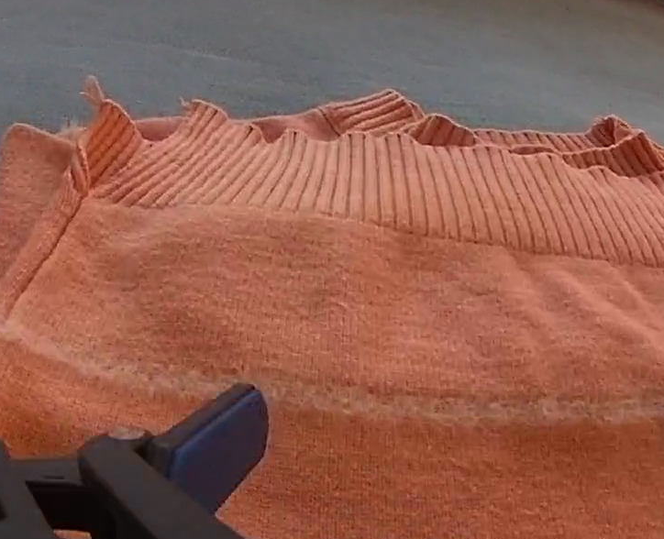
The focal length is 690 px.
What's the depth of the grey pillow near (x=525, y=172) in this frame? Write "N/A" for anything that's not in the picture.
N/A

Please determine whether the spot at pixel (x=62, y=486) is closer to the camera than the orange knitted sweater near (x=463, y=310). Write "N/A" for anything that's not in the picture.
Yes.

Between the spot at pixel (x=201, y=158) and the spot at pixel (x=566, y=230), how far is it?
162 millimetres.

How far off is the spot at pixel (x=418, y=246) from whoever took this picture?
260 millimetres.

